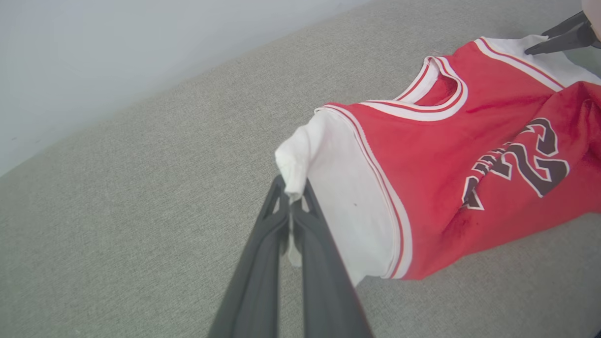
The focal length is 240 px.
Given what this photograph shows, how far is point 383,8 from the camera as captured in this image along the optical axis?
39.7 cm

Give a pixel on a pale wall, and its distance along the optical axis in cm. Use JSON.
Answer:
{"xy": [111, 53], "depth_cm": 41.5}

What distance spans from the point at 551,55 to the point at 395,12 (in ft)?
0.747

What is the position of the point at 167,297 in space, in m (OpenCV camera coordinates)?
(-0.118, 0.114, 0.212)

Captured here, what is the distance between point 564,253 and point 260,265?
29.9 cm

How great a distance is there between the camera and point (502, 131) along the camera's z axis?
249 mm

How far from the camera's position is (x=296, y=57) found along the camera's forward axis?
1.156 ft

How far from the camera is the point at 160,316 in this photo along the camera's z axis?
205 mm

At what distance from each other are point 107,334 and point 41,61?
0.444 m

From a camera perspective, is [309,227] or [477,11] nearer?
[309,227]

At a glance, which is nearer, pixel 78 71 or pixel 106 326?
pixel 106 326

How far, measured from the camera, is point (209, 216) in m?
0.242

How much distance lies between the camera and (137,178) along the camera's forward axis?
0.898 feet

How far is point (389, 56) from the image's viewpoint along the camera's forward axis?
329 millimetres

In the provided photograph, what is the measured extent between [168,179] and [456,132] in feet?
1.024

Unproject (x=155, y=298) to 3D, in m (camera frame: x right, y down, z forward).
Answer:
(-0.128, 0.115, 0.212)

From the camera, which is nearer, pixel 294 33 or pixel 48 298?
pixel 48 298

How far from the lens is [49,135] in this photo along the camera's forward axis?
0.463 metres
